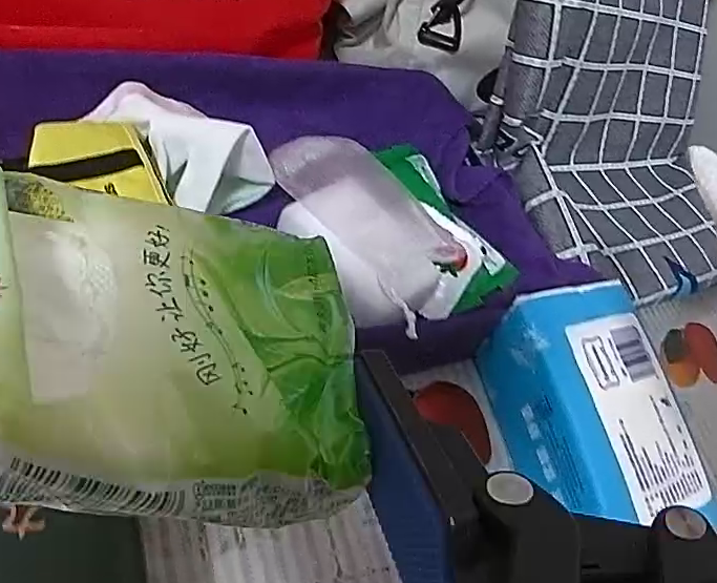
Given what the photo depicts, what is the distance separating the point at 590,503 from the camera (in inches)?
10.88

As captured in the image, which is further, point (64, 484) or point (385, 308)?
point (385, 308)

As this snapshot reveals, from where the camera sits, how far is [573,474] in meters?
0.29

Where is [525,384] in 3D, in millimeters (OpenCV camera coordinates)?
(86, 48, 319)

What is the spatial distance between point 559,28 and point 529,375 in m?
0.23

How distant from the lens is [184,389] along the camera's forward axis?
9.0 centimetres

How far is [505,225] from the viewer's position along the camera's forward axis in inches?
15.54

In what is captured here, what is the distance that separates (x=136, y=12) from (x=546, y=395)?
309 mm

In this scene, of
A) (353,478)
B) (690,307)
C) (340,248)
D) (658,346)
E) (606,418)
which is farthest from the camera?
(690,307)

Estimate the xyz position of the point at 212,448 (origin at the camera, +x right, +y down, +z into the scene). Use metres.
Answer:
(-0.020, 0.023, 0.089)

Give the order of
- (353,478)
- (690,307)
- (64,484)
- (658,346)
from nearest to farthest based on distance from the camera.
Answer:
(64,484) → (353,478) → (658,346) → (690,307)

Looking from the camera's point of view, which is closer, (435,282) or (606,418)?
(606,418)

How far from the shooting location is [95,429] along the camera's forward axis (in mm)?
80

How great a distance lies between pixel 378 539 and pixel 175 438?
8.78 inches

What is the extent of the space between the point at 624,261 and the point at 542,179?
0.269ft

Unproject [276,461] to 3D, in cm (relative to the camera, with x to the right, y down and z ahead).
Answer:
(-1.1, 2.6, 9.5)

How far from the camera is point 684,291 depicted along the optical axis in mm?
450

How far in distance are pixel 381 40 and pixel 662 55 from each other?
0.26 meters

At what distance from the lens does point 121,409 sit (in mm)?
83

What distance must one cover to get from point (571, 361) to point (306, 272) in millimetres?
224

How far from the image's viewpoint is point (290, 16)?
381 mm

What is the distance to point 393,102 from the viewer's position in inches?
17.22

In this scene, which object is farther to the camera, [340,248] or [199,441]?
[340,248]
